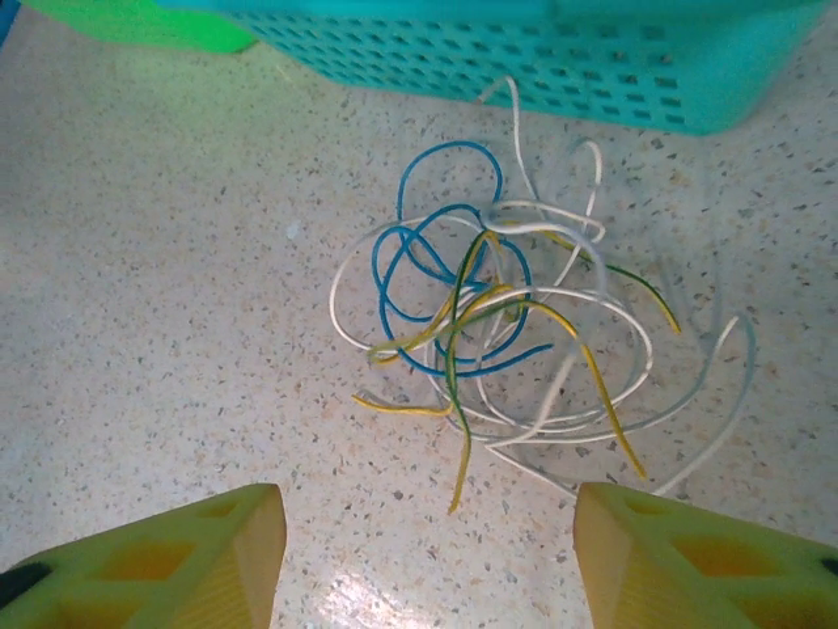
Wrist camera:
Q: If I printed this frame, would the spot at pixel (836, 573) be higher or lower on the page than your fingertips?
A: lower
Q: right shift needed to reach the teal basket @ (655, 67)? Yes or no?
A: yes
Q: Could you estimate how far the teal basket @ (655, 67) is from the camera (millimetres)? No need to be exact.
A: around 133 millimeters
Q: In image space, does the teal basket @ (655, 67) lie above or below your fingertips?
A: above
